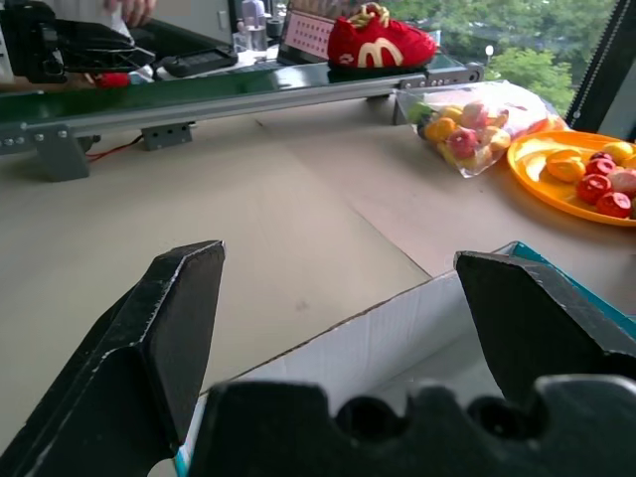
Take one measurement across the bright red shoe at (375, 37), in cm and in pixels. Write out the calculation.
Actual span ≈ 14.7 cm
Endpoints: (330, 35), (433, 40)
Span in pixels = √((433 - 330)² + (40 - 35)²) = 103 px
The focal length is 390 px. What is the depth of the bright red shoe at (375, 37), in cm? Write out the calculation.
Depth = focal length · actual span / span in pixels = 390 · 14.7 / 103 = 55.7 cm
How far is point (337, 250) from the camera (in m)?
0.372
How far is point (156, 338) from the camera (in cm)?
6.1
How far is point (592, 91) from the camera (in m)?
0.733
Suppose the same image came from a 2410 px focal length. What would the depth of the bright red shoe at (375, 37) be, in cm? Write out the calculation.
Depth = focal length · actual span / span in pixels = 2410 · 14.7 / 103 = 344.0 cm
